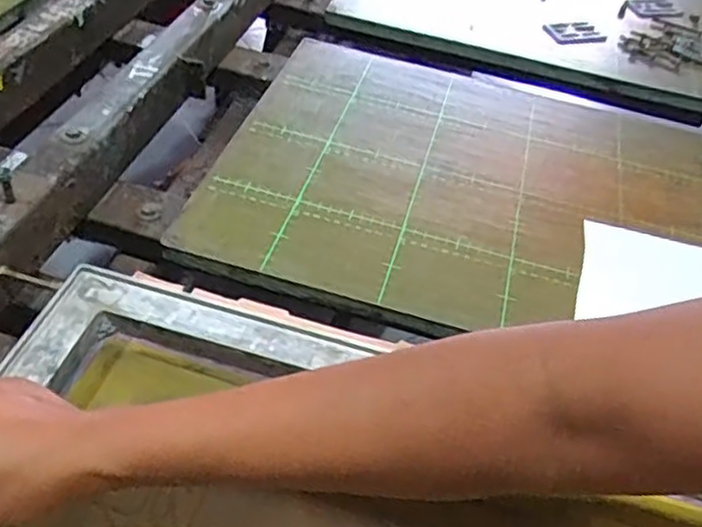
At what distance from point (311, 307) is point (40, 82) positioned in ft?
1.306

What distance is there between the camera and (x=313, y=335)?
49.0 cm

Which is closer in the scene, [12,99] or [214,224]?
[214,224]

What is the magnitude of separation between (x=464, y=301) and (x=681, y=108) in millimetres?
512

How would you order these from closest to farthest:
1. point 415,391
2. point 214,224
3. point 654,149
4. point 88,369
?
point 415,391 < point 88,369 < point 214,224 < point 654,149

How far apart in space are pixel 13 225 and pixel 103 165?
0.116 metres

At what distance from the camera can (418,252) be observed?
0.603 m

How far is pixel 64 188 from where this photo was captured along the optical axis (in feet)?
1.842

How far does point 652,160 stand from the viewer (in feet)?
2.424

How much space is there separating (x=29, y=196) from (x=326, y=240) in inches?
9.50

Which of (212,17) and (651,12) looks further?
(651,12)

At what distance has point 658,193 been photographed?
696 mm

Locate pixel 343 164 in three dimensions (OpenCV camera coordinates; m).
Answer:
(-0.008, -0.099, 0.682)

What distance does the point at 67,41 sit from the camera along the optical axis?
0.751 meters

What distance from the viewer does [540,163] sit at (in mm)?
718

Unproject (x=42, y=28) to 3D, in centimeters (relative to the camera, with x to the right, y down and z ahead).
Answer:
(-32.0, -24.5, 71.2)

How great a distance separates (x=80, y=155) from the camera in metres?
0.581

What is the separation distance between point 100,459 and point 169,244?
0.256m

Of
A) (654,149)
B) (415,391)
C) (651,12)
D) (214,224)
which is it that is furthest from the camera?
(651,12)

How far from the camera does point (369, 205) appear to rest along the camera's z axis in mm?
644

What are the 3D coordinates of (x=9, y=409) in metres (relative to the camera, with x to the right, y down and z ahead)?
(-0.180, 0.076, 0.362)

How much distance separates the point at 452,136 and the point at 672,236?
245mm

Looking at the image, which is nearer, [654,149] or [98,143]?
[98,143]
